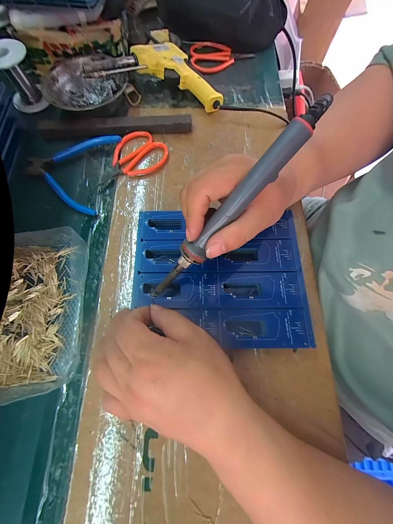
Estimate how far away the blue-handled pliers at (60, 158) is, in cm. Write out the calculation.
Edges: (26, 173), (121, 138)
Actual span across the line of sight: about 14.5 cm
Apparent span = sqrt((121 - 26)^2 + (173 - 138)^2) = 101 px
Focal length: about 210 px
Depth = focal length * actual span / apparent span = 210 * 14.5 / 101 = 30.1 cm
